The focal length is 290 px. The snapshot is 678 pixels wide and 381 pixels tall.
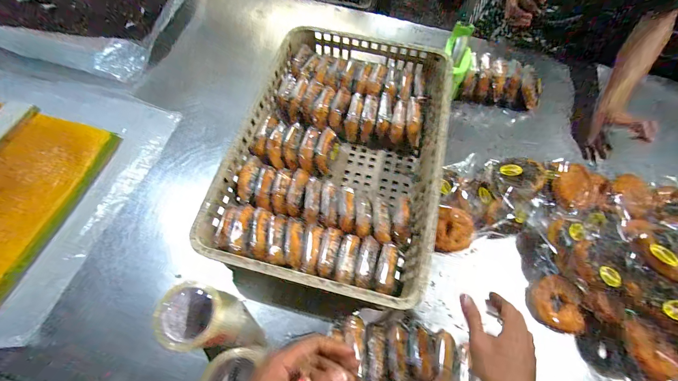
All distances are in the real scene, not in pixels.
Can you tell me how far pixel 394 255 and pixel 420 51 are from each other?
50.9 cm

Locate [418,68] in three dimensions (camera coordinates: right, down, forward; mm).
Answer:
(203, -312, 737)

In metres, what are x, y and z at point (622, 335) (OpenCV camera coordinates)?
(0.510, 0.262, 0.518)

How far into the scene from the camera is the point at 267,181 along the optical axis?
59.5 centimetres

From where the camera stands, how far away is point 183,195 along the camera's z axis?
68.3cm

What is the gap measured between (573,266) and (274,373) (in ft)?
1.892

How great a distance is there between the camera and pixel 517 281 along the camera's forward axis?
0.592 m

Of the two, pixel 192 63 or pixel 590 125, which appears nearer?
pixel 590 125

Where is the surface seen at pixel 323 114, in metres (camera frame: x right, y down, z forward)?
(-0.038, -0.184, 0.691)

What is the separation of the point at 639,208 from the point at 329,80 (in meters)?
0.741

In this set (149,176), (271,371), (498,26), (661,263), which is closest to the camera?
(271,371)

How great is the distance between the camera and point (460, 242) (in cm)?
61.2

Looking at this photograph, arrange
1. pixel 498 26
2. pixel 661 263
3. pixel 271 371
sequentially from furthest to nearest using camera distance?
1. pixel 498 26
2. pixel 661 263
3. pixel 271 371

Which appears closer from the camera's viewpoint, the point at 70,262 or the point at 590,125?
the point at 70,262

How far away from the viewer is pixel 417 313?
578 millimetres

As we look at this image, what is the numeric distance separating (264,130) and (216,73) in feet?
1.917

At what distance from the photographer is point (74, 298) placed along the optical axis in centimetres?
58.7

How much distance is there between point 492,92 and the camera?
0.767m

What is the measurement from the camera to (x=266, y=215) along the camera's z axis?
57.0cm

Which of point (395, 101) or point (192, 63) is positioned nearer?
point (395, 101)

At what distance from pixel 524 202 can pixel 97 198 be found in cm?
95.3

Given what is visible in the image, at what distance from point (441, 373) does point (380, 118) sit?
1.680 ft

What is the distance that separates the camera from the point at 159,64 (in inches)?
35.40
